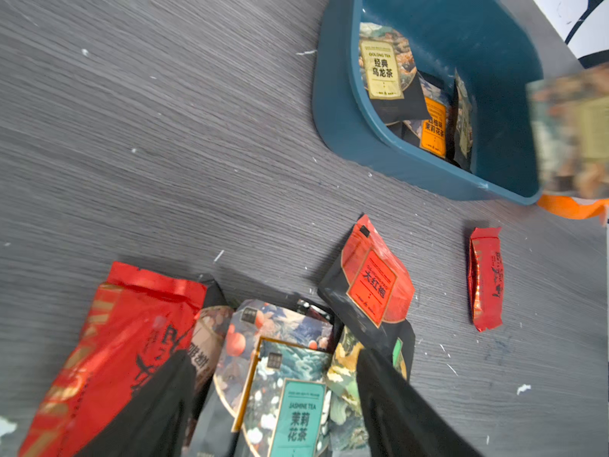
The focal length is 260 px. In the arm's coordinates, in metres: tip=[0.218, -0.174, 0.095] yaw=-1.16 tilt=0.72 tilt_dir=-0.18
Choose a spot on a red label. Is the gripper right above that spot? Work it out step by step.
Red label: at (371, 288)
Spot straight below the gripper: (217, 320)
Offset right in the image ≈ 0.120 m
Offset up in the image ≈ 0.013 m
Image right, in the arm's axes = (cos(yaw), sin(yaw)) = (cos(-1.16), sin(-1.16)) = (0.399, -0.917)
Image up, in the arm's axes = (-sin(yaw), cos(yaw)) = (0.917, 0.399)
Move = offset right × image right + offset up × image up = 0.120 × (0.399, -0.917) + 0.013 × (0.917, 0.399) = (0.060, -0.105) m
Goal = tip + move = (0.218, -0.174) + (0.060, -0.105) = (0.278, -0.279) m
Distance to move = √(0.060² + (-0.105)²) = 0.121 m
Lined up (within 0.02 m)? 0.121 ≥ 0.02, so no
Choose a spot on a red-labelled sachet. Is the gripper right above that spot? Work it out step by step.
Red-labelled sachet: at (485, 280)
Spot straight below the gripper: (217, 320)
Offset right in the image ≈ 0.294 m
Offset up in the image ≈ 0.011 m
Image right, in the arm's axes = (cos(yaw), sin(yaw)) = (cos(-1.16), sin(-1.16)) = (0.399, -0.917)
Image up, in the arm's axes = (-sin(yaw), cos(yaw)) = (0.917, 0.399)
Move = offset right × image right + offset up × image up = 0.294 × (0.399, -0.917) + 0.011 × (0.917, 0.399) = (0.127, -0.265) m
Goal = tip + move = (0.218, -0.174) + (0.127, -0.265) = (0.345, -0.439) m
Distance to move = √(0.127² + (-0.265)²) = 0.294 m
Lined up (within 0.02 m)? 0.294 ≥ 0.02, so no
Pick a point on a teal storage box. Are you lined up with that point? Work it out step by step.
Teal storage box: at (465, 35)
Spot straight below the gripper: (217, 320)
Offset right in the image ≈ 0.234 m
Offset up in the image ≈ 0.239 m
Image right, in the arm's axes = (cos(yaw), sin(yaw)) = (cos(-1.16), sin(-1.16)) = (0.399, -0.917)
Image up, in the arm's axes = (-sin(yaw), cos(yaw)) = (0.917, 0.399)
Move = offset right × image right + offset up × image up = 0.234 × (0.399, -0.917) + 0.239 × (0.917, 0.399) = (0.313, -0.119) m
Goal = tip + move = (0.218, -0.174) + (0.313, -0.119) = (0.531, -0.293) m
Distance to move = √(0.313² + (-0.119)²) = 0.335 m
Lined up (within 0.02 m)? 0.335 ≥ 0.02, so no
